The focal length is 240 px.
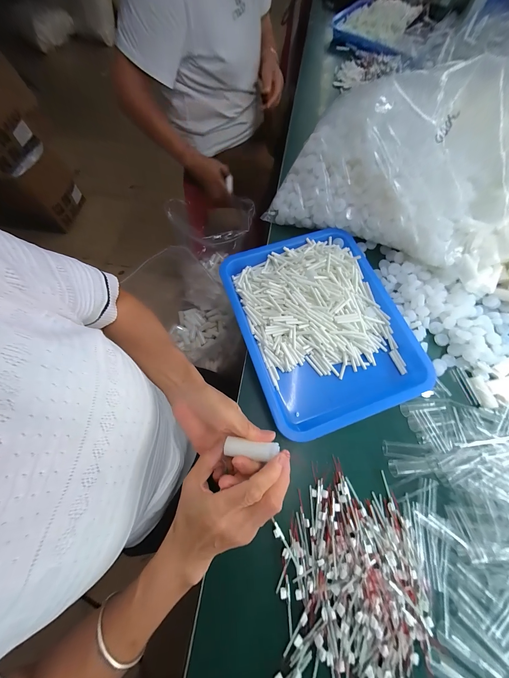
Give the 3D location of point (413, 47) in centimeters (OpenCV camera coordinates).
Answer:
(47.0, -86.6, 71.3)

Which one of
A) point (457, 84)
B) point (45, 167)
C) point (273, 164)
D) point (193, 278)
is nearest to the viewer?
point (457, 84)

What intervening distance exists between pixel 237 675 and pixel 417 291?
0.586m

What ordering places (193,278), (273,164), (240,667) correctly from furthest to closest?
(193,278) → (273,164) → (240,667)

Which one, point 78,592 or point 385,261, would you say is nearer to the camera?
point 78,592

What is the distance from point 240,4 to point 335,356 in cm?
88.6

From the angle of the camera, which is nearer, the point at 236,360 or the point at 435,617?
the point at 435,617

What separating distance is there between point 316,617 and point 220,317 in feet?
2.819

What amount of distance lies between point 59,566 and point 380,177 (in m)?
0.612

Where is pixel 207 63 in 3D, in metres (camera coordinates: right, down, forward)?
(-0.120, -0.705, 0.615)

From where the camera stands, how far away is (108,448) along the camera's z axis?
0.765ft

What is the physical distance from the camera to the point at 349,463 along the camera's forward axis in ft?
1.162

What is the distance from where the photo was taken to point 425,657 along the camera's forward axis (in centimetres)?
27.6

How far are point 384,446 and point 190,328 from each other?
2.657 ft

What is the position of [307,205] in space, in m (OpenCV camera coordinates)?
(0.102, -0.255, 0.460)

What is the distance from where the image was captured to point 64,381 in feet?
0.675

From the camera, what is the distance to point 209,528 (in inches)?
8.72

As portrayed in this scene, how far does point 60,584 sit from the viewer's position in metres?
0.196

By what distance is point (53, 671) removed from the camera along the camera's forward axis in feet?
0.785

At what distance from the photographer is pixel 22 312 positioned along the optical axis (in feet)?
0.652

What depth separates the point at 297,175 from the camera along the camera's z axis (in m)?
0.450

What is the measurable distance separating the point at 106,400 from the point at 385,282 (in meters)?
0.475

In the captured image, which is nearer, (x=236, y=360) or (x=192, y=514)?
(x=192, y=514)
